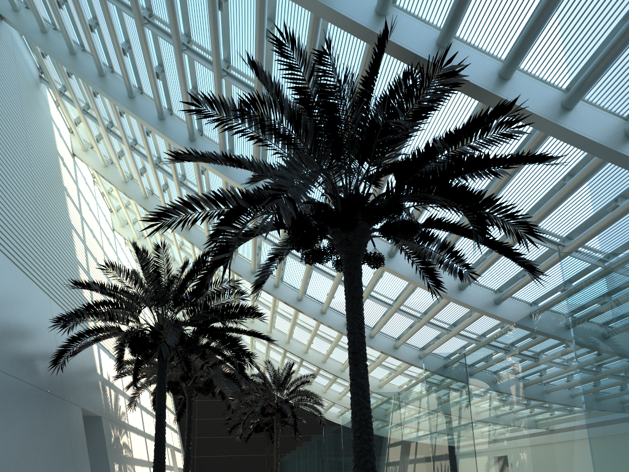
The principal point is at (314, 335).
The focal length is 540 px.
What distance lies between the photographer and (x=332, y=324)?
19.0 metres

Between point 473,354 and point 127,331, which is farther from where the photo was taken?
point 127,331

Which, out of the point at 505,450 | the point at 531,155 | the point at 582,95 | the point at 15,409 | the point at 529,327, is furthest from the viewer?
the point at 15,409

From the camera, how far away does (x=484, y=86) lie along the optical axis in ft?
24.0

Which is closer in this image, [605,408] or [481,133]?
[605,408]

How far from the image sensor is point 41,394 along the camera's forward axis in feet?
35.3

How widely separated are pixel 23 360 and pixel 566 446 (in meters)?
9.57

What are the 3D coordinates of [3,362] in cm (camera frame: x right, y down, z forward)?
(-536, 46, 922)

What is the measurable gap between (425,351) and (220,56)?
11.5 m

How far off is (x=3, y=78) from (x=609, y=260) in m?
14.4

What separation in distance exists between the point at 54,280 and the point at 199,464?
2376 cm

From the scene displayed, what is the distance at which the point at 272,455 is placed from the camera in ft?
118

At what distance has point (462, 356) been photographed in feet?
20.5

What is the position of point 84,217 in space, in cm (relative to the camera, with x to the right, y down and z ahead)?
(-818, -419, 1904)

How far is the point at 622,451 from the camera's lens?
10.4 feet

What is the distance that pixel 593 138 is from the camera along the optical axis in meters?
7.29

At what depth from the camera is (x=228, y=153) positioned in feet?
44.2

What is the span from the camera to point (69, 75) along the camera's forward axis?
1528 cm

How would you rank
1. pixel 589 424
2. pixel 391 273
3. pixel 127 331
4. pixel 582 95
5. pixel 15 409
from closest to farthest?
pixel 589 424 < pixel 582 95 < pixel 15 409 < pixel 127 331 < pixel 391 273

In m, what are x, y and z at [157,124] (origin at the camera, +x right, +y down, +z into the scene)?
(-3.92, -5.28, 13.39)

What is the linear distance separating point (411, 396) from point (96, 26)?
1119cm

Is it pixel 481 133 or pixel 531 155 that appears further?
pixel 481 133

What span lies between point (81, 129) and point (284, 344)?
11.9m
